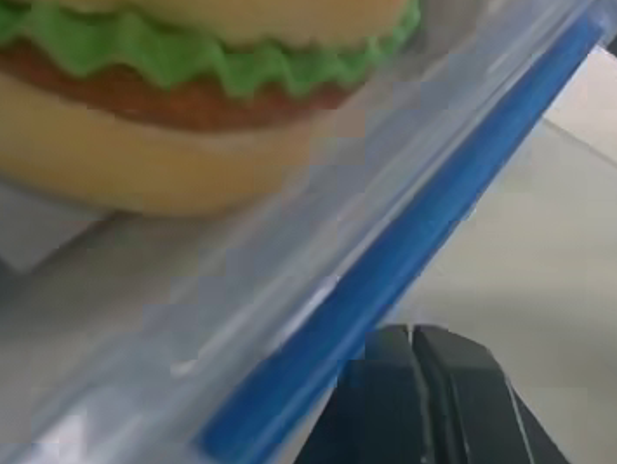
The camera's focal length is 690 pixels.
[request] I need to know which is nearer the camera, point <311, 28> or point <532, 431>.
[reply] point <532, 431>
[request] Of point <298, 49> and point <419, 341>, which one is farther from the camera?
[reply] point <298, 49>
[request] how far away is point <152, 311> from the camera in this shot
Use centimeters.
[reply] 8.9
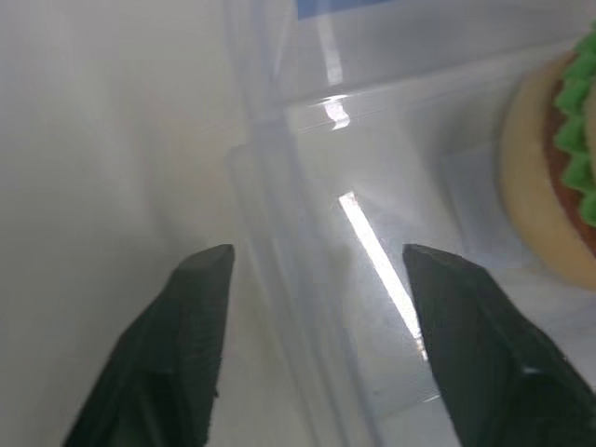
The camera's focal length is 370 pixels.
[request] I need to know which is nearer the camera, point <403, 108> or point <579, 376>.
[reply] point <579, 376>
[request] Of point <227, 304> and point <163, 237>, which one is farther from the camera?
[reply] point <163, 237>
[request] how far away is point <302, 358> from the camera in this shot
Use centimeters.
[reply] 11.8
